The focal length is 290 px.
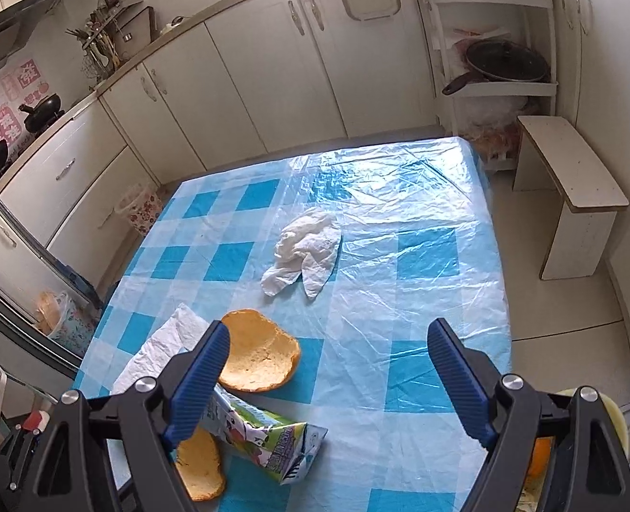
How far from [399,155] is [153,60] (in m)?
1.187

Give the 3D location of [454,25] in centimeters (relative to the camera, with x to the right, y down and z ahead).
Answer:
(42.8, -71.9, 62.5)

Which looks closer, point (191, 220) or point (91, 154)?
point (191, 220)

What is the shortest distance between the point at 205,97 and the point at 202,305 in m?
1.083

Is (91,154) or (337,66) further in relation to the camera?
(91,154)

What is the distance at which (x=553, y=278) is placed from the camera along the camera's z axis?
0.552 metres

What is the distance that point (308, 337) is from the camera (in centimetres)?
23.8

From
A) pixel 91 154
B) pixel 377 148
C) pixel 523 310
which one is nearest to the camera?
pixel 377 148

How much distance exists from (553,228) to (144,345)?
74.4 cm

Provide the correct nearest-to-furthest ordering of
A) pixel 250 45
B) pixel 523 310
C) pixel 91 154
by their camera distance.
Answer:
pixel 523 310 < pixel 250 45 < pixel 91 154

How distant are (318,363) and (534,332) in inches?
22.63

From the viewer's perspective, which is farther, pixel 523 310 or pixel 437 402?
pixel 523 310

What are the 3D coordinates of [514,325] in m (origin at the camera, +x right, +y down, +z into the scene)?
(0.450, 0.161, 0.539)

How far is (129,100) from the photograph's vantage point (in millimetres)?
1052

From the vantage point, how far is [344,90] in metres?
0.933

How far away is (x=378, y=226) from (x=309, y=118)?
3.039ft

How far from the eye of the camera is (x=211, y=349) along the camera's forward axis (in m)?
0.098

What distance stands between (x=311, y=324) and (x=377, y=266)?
0.078 metres

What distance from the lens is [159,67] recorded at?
923mm

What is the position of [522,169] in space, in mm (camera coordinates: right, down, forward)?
(613, -253, 683)

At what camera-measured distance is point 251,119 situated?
1.106m

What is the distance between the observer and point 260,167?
44.5 centimetres

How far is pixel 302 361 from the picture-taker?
0.227m
